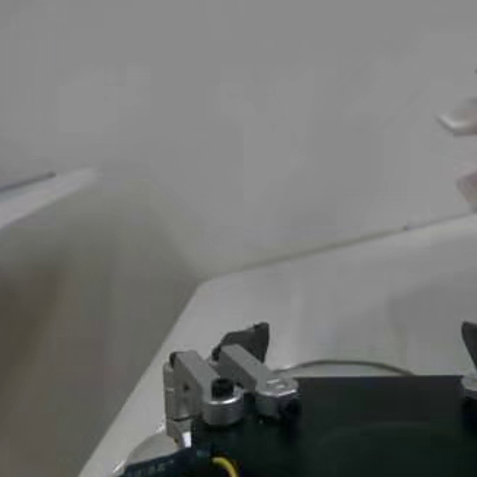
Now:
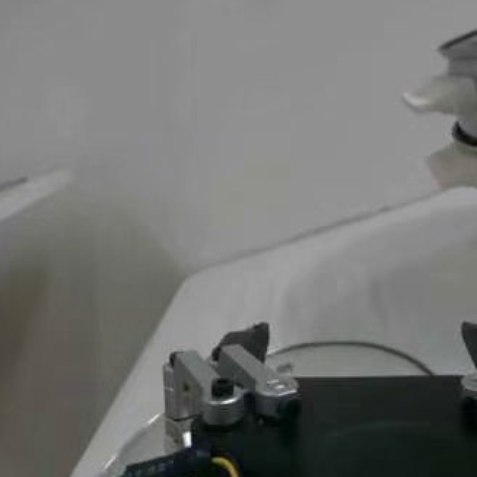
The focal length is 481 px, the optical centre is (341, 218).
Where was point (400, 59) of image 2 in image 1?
[433, 78]
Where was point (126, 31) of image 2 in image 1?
[163, 35]
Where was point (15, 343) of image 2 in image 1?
[30, 335]
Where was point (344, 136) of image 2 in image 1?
[372, 152]
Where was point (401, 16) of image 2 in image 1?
[437, 36]
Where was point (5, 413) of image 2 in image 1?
[14, 404]
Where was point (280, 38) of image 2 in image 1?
[314, 51]
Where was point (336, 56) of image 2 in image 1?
[368, 71]
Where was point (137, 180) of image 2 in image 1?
[163, 182]
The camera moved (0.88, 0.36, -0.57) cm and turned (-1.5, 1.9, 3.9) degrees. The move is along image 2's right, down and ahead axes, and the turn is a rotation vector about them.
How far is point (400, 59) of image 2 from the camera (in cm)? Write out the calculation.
Match in image 1: (433, 78)
Lens distortion: small
Without the rotation = (433, 78) rotated by (1.5, -1.9, -3.9) degrees = (407, 60)
Parallax in x = 407 - 400 = 7 px, too small to triangulate
Estimated depth ≈ 65.7 cm
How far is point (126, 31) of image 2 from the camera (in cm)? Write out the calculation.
Match in image 1: (163, 35)
Lens distortion: small
Without the rotation = (163, 35) rotated by (1.5, -1.9, -3.9) degrees = (130, 31)
Parallax in x = 130 - 126 = 4 px, too small to triangulate
Estimated depth ≈ 62.5 cm
